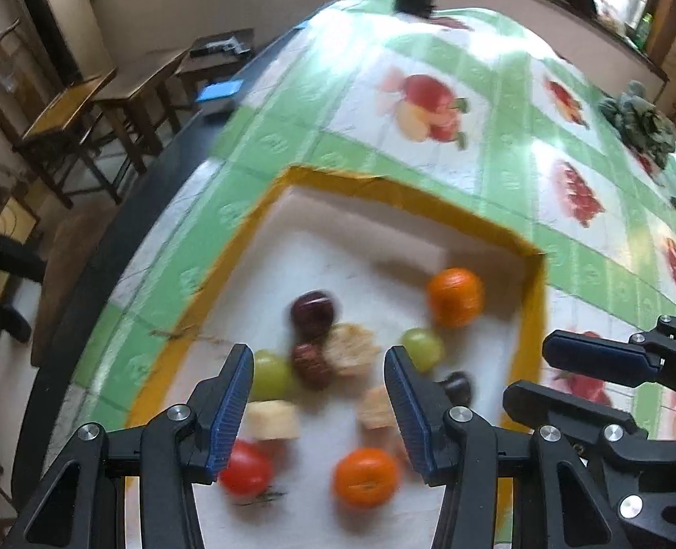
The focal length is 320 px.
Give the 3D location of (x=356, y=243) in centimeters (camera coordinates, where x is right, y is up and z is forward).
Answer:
(1.3, 2.1, 21.7)

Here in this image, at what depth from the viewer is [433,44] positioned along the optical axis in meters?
0.279

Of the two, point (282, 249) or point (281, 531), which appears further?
point (282, 249)

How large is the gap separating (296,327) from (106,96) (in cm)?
124.3

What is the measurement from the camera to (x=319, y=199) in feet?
0.746

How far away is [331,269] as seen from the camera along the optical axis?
0.208 meters

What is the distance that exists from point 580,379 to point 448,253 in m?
0.149

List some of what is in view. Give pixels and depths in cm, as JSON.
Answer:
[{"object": "green fruit-print tablecloth", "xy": [502, 112], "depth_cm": 28.7}, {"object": "blue box", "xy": [218, 93], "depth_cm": 25.9}, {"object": "red date", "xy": [311, 361], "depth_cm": 16.5}, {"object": "dark plum", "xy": [314, 307], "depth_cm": 17.1}, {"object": "tomato", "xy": [244, 467], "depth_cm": 13.2}, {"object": "green grape", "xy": [422, 348], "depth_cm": 17.2}]

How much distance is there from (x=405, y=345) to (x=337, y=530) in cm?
11.8

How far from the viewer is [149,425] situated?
66 mm

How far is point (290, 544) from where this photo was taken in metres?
0.134

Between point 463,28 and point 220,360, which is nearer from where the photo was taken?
point 220,360

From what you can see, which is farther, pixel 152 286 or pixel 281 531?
pixel 152 286

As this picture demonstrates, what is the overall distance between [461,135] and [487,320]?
177 mm

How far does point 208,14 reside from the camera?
3.178 ft

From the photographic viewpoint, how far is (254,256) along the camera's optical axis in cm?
20.7

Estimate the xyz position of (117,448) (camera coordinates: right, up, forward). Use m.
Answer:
(-0.059, -0.047, 0.061)

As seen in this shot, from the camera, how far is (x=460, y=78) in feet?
0.910
